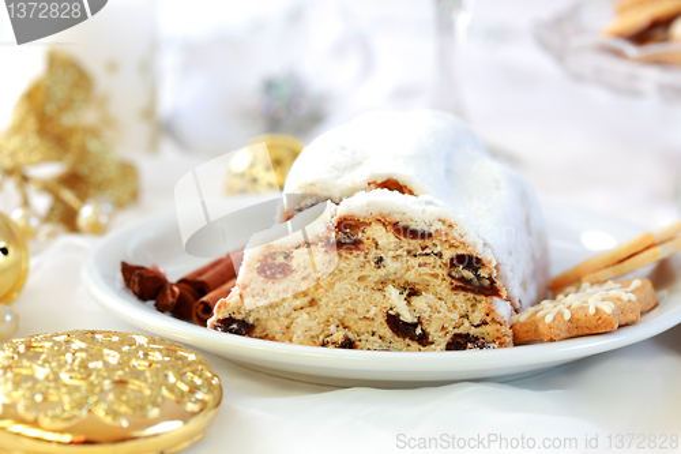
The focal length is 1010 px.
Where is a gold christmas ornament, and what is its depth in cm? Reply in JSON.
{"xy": [260, 168], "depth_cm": 50.3}
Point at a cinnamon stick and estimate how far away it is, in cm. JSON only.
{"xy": [211, 276], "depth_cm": 39.3}
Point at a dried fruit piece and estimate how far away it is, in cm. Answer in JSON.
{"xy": [466, 342], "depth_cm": 34.6}
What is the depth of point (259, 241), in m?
0.346
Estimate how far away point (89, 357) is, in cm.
30.4
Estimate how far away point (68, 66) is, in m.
0.537
